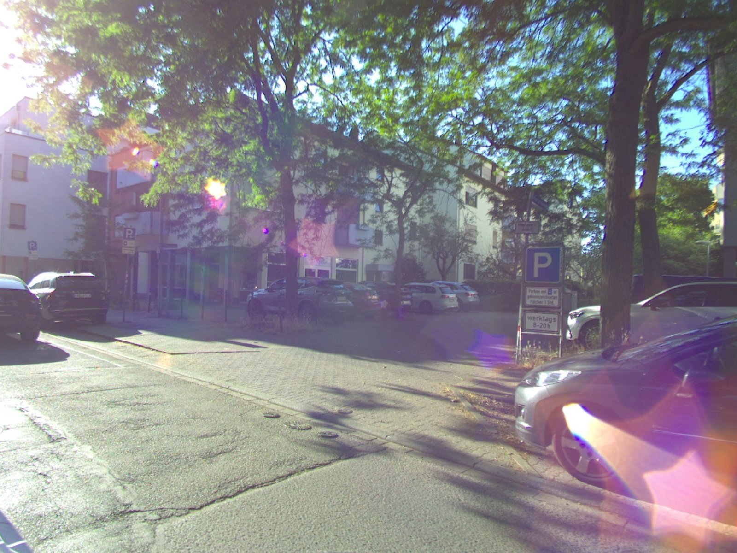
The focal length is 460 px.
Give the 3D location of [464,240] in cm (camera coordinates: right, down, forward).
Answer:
(645, -239, 3147)

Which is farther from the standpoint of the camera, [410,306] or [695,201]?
[410,306]

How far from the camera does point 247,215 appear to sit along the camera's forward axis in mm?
17842

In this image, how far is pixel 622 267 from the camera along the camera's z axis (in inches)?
339

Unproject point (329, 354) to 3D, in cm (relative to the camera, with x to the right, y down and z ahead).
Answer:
(-90, 173, 1046)

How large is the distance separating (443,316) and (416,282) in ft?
30.3

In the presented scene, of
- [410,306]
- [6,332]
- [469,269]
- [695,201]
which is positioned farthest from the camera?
[469,269]

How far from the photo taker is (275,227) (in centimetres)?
2002

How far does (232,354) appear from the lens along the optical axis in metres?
10.5

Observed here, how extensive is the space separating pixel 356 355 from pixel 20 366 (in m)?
6.62

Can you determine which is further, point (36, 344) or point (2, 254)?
point (2, 254)

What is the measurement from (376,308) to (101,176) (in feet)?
79.3

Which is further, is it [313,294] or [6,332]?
[313,294]

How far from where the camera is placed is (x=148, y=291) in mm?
25598

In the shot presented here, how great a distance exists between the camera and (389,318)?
19260 mm

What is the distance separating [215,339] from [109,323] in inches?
310

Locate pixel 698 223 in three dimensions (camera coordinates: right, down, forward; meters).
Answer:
(10.47, -1.63, 15.18)

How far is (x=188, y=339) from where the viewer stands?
12919mm

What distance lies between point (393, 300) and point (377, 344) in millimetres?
7428

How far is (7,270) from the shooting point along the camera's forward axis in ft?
92.1

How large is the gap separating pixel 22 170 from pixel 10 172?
30.2 inches

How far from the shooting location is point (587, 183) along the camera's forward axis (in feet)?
72.1

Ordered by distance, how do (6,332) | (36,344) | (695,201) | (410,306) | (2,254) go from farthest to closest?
(2,254) → (410,306) → (695,201) → (36,344) → (6,332)
